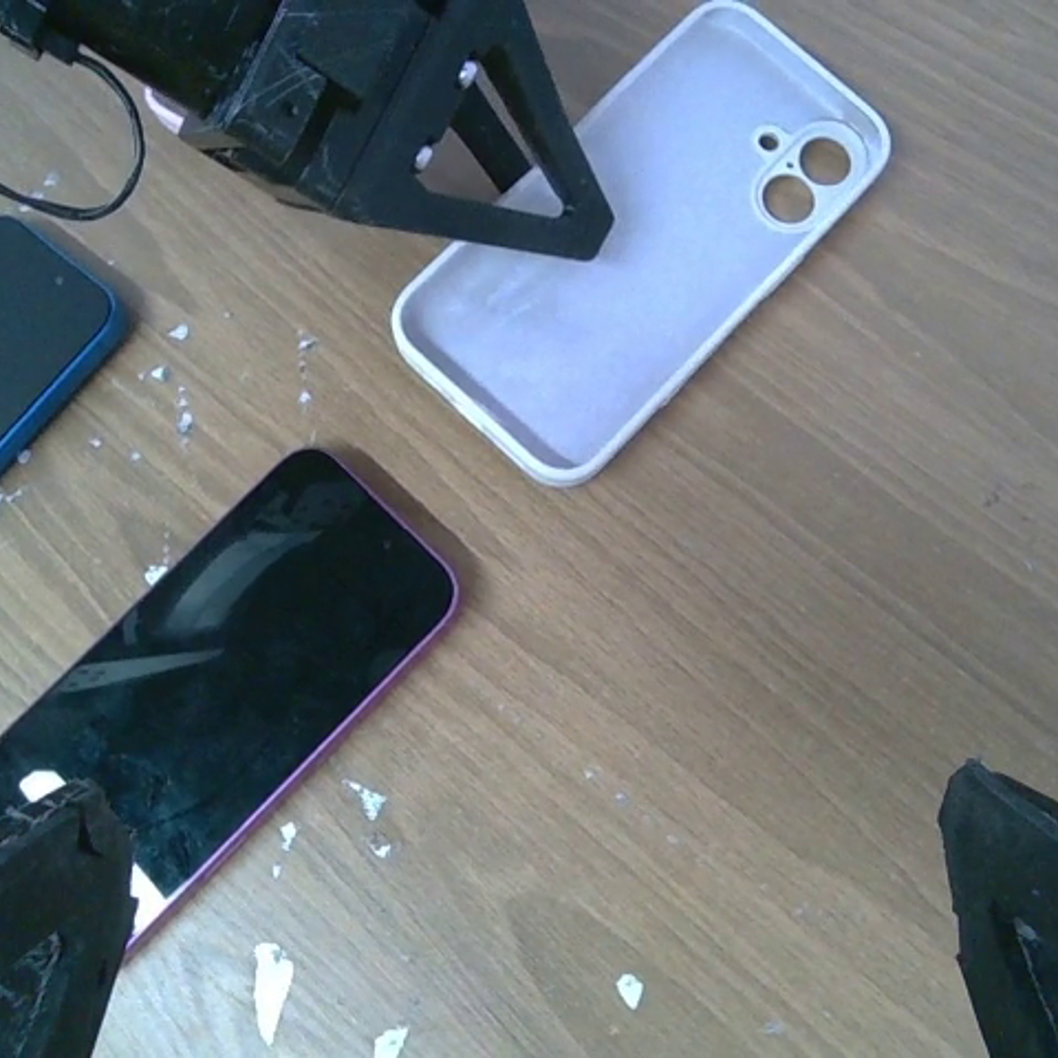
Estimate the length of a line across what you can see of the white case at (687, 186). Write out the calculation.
Actual size ≈ 16.0 cm
Endpoints: (465, 418), (812, 57)
Apparent size = √((812 − 465)² + (418 − 57)²) = 501 px
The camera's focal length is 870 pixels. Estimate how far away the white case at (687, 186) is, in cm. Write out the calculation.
Distance = focal length × actual size / apparent size = 870 × 16.0 / 501 = 27.8 cm
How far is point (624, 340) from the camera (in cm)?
25.5
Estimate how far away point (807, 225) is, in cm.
25.8
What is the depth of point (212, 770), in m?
0.229
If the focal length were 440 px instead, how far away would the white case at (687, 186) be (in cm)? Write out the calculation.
Distance = focal length × actual size / apparent size = 440 × 16.0 / 501 = 14.1 cm
